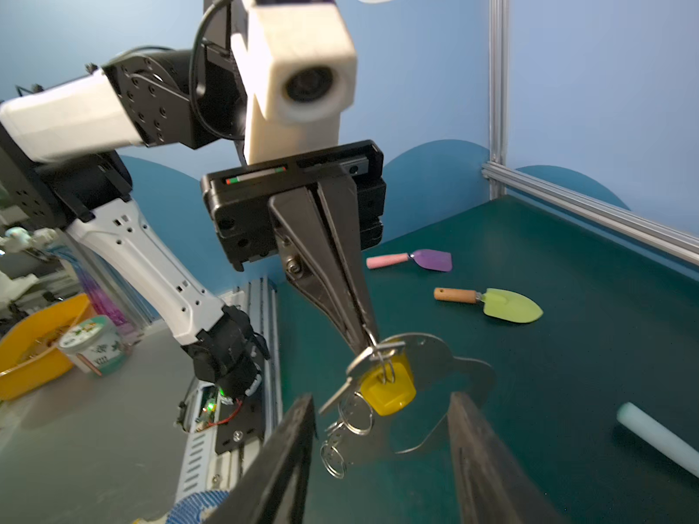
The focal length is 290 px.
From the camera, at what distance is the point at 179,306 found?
1.425ft

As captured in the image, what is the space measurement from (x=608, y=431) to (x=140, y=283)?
606 millimetres

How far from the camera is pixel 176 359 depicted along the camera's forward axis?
0.66 meters

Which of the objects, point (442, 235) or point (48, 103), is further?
point (442, 235)

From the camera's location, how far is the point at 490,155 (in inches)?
32.32

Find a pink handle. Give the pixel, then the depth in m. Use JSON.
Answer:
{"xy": [389, 260], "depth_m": 0.702}

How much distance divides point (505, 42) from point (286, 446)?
89.9 cm

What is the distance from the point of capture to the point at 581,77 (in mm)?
526

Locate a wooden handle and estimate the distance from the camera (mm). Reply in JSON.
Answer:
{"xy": [456, 295], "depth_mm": 553}

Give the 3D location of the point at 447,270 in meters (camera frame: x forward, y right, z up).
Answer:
(0.644, 0.223, -0.017)

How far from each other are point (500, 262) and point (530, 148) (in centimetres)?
32.4

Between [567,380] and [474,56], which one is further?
[474,56]

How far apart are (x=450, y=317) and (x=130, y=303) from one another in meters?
0.72

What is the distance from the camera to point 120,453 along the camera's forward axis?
1.713ft

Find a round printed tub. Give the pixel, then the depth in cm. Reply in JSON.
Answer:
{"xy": [92, 345], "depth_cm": 64.6}

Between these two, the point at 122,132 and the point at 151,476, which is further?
the point at 151,476

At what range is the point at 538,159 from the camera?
0.70 m

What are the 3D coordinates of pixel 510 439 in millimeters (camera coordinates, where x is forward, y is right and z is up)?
(367, 204, -208)

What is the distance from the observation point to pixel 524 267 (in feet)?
1.92

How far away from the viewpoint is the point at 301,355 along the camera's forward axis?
1.887 feet

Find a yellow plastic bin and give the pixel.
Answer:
(25, 353)
